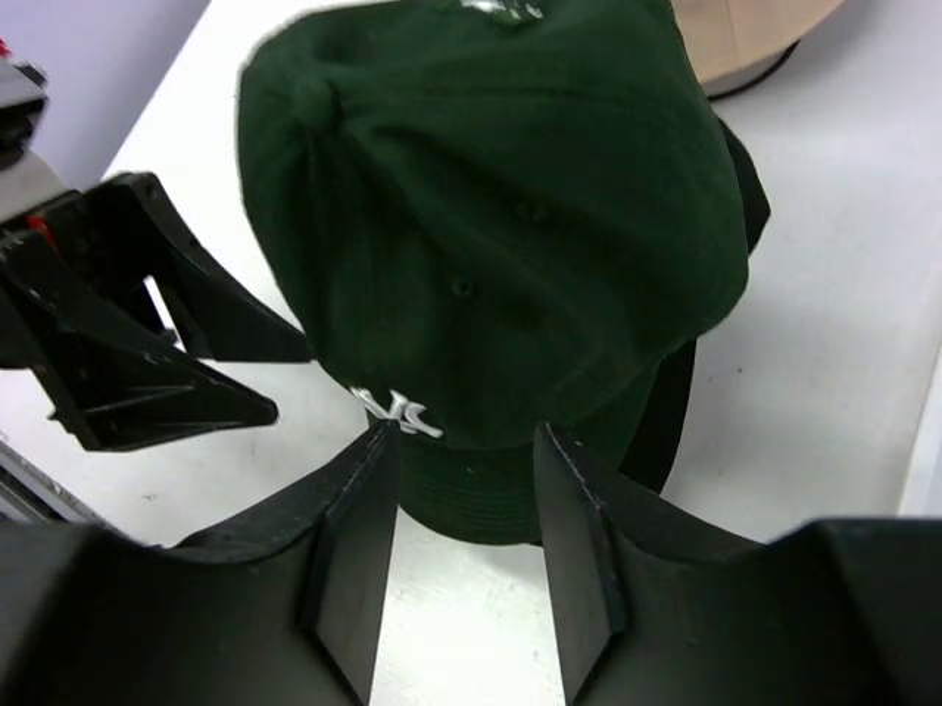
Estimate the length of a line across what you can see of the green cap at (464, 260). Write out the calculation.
Actual span ≈ 16.3 cm
Endpoints: (310, 338), (727, 130)
Apparent span = √((727 - 310)² + (338 - 130)²) = 466 px
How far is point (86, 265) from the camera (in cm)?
25.8
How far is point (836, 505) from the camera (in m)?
0.32
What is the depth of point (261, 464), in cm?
46.7
